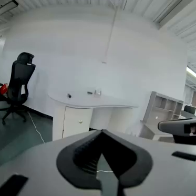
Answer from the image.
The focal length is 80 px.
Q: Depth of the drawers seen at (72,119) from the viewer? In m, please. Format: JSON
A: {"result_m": 0.621}
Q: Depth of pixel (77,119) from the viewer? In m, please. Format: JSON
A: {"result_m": 0.633}
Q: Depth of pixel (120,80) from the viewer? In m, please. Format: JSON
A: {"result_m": 1.267}
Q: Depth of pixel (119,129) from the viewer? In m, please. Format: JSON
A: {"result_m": 1.080}
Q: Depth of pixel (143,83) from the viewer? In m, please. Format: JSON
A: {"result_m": 1.269}
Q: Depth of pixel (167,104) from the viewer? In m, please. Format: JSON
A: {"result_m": 1.271}
